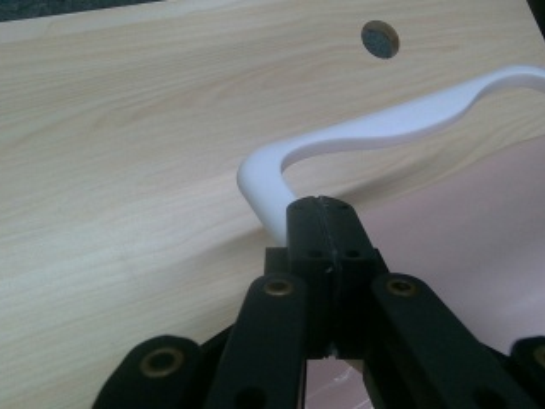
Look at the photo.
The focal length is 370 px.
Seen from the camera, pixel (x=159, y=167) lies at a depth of 34 cm.
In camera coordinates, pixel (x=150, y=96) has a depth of 35 cm.
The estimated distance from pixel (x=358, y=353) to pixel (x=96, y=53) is 36 cm.
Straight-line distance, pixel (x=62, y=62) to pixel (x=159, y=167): 13 cm.
